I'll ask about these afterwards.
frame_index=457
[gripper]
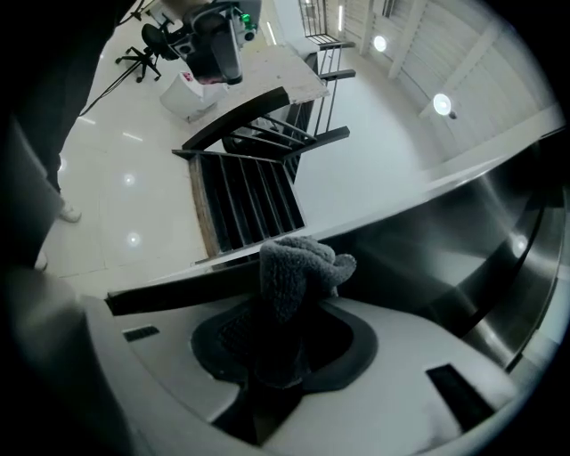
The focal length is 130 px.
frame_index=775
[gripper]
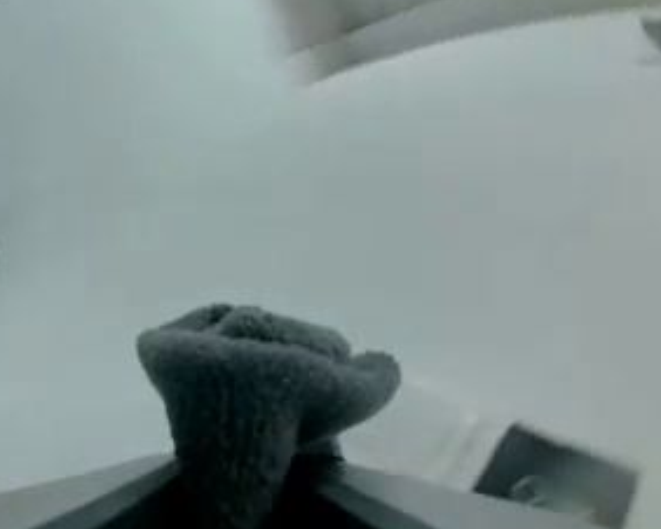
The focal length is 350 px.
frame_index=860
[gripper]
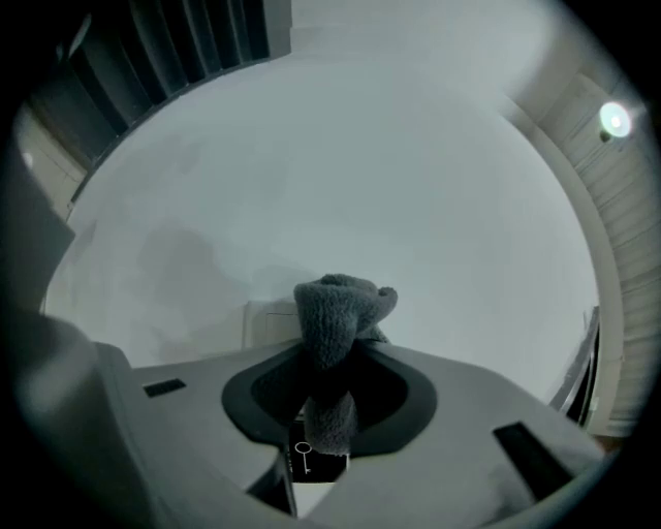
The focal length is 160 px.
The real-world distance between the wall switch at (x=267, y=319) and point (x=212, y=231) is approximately 0.12 m.
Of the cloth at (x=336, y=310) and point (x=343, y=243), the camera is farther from point (x=343, y=243).
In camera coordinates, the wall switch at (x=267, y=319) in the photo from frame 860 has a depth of 0.12 m.
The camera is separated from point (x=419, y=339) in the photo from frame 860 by 0.12 m.
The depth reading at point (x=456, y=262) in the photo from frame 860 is 0.15 m.
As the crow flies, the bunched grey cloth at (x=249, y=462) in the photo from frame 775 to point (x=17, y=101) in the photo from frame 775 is 2.92 m.
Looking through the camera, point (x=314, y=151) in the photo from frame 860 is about 0.20 m away.
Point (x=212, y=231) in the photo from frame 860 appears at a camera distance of 0.15 m.
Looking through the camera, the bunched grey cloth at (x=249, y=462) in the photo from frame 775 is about 0.08 m away.
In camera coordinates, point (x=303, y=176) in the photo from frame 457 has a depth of 3.14 m.
